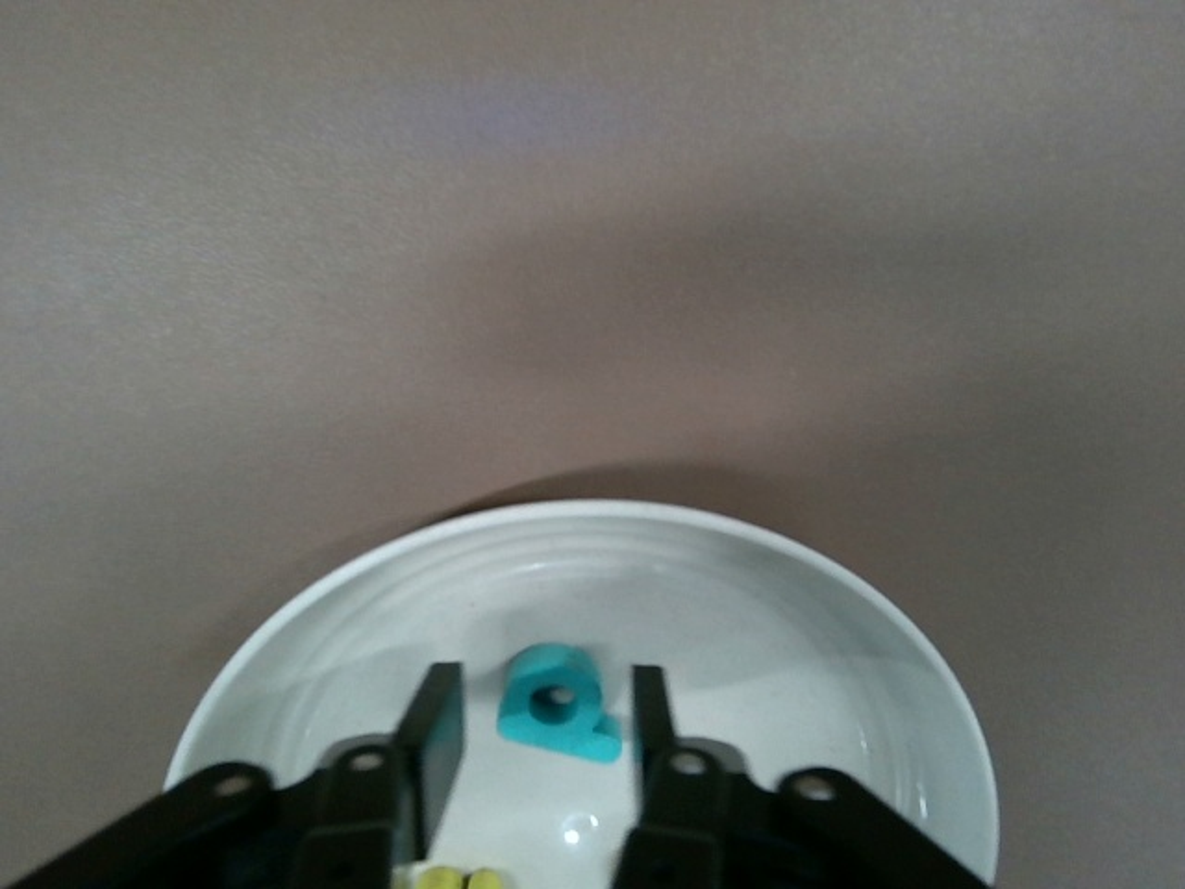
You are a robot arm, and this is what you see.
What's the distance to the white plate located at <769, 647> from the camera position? 177 millimeters
